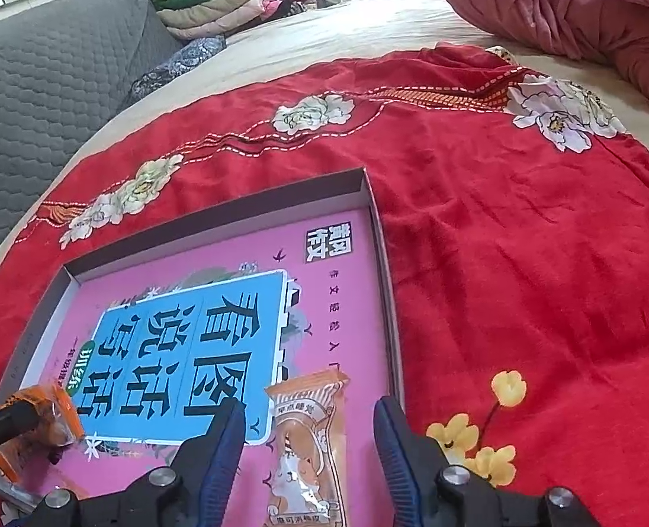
Measured from the camera, the point at [220, 247] is 27 cm away.
Between the point at [116, 305] and the point at [569, 209], the one that lies farther from the camera is the point at [116, 305].
Along the optical axis, the point at [481, 70] is offset behind the point at [262, 294] by 10 cm.
Along the camera's viewing axis, the point at [329, 350] is 18 cm out.
